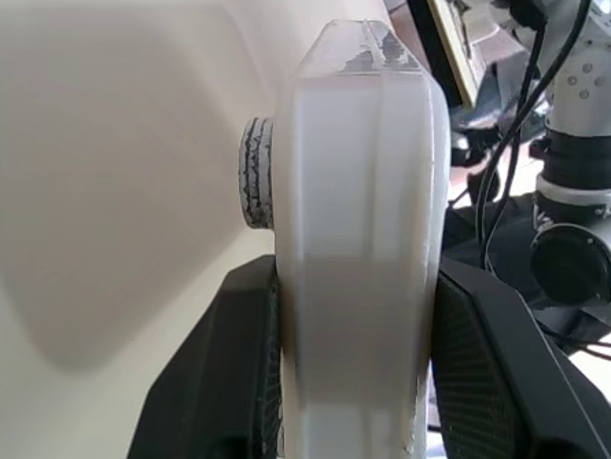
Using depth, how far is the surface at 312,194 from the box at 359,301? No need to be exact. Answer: About 19 mm
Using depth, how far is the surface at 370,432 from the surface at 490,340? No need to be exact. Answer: About 39 mm
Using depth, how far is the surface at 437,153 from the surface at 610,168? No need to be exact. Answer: About 344 mm
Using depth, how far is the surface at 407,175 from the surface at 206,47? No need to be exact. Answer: About 160 mm
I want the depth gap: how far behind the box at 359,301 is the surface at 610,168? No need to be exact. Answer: About 280 mm
